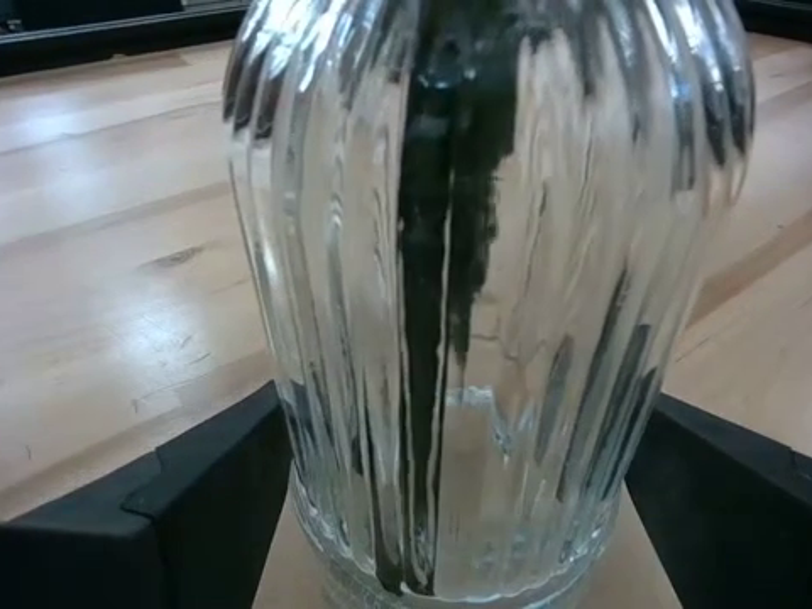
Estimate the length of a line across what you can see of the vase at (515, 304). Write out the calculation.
Real size: about 5.8 cm
Opposite edges: (261, 304), (689, 304)
Size in the image = 689 - 261 = 428 px
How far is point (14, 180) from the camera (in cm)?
24.0
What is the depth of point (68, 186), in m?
0.235
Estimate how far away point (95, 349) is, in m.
0.159
